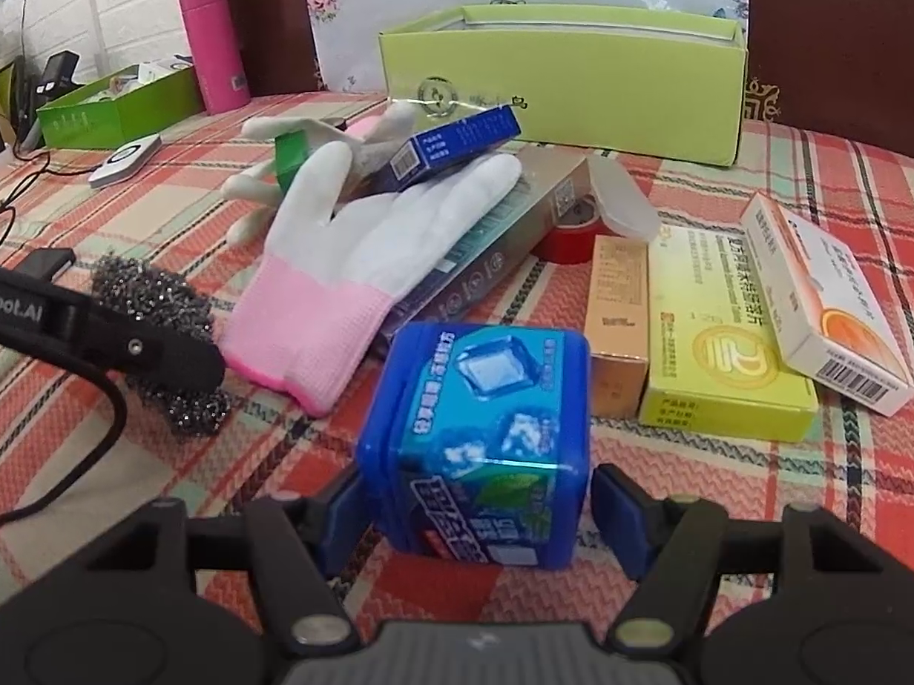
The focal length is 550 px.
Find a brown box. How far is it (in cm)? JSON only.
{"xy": [618, 297], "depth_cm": 20.9}
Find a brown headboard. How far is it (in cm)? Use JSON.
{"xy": [852, 10], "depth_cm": 34.6}
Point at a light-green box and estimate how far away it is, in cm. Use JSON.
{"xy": [597, 76], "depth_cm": 34.9}
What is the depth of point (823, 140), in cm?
39.2
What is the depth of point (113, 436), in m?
0.200
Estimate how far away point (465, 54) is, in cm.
37.5
